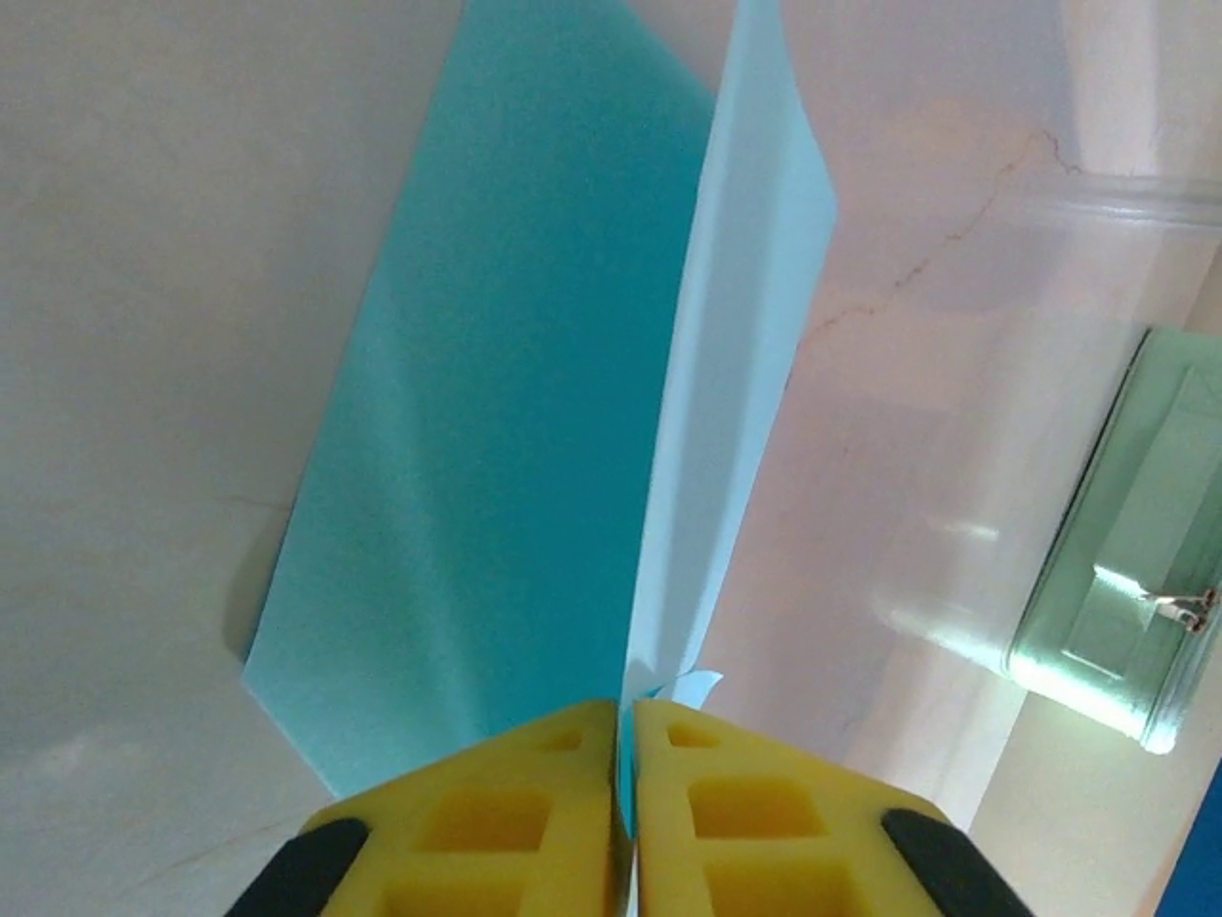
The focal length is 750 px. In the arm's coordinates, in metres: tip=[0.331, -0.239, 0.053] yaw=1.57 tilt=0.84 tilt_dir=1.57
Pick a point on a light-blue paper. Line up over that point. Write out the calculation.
Light-blue paper: pixel (482, 543)
Where the gripper would land: (454, 622)
Offset right in the image ≈ 0.007 m
Offset up in the image ≈ 0.011 m
Image right, in the arm's axes = (cos(yaw), sin(yaw)) = (cos(1.57), sin(1.57)) = (0.001, 1.000)
Image up, in the arm's axes = (-sin(yaw), cos(yaw)) = (-1.000, 0.001)
Move = offset right * image right + offset up * image up = 0.007 * (0.001, 1.000) + 0.011 * (-1.000, 0.001) = (-0.011, 0.007) m
Target = tip + move = (0.331, -0.239) + (-0.011, 0.007) = (0.320, -0.232) m
Distance to move = sqrt((-0.011)^2 + 0.007^2) = 0.013 m
Lined up before the move (within 0.02 m)? 0.013 < 0.02, so yes
